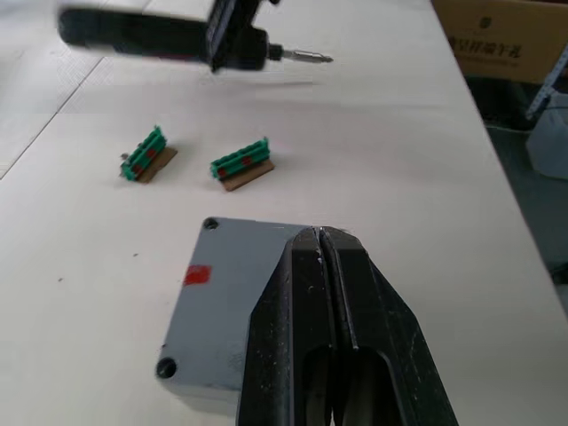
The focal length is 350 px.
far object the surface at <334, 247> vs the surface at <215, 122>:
The surface at <215, 122>
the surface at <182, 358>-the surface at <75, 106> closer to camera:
The surface at <182, 358>
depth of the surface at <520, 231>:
24 cm
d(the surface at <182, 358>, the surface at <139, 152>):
18 cm
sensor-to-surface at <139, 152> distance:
27 cm
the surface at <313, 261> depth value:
7 cm
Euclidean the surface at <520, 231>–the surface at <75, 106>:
39 cm
